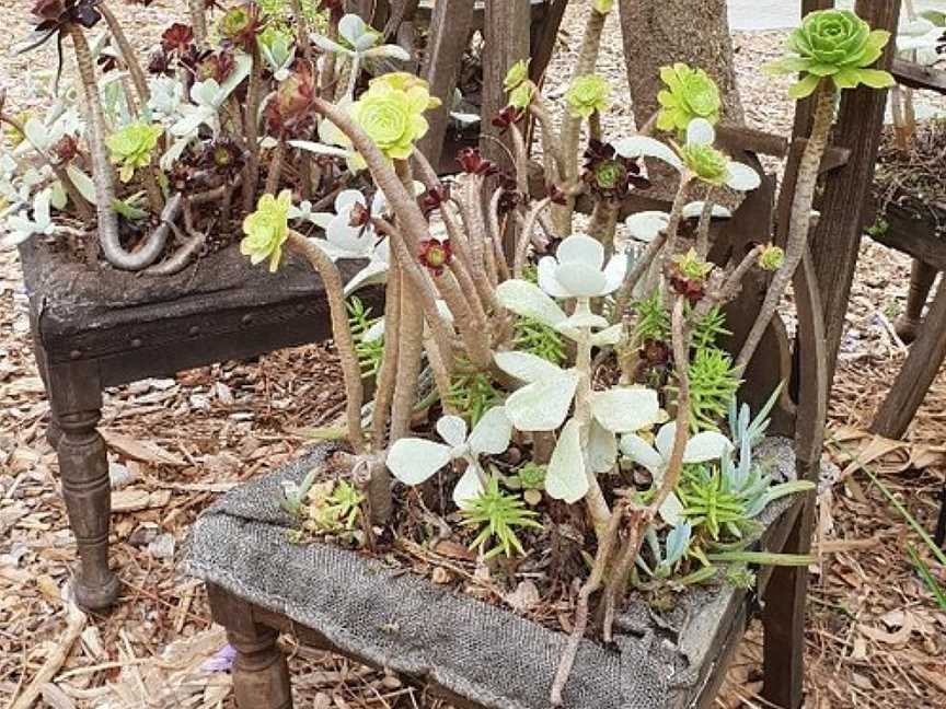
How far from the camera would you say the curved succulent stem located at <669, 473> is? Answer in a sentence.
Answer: The curved succulent stem located at <669, 473> sits about 1.46 meters away.
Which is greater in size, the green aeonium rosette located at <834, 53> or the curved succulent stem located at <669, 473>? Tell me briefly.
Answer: The curved succulent stem, in real size.
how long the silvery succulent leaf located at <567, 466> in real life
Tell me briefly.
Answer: Looks like 0.07 meters.
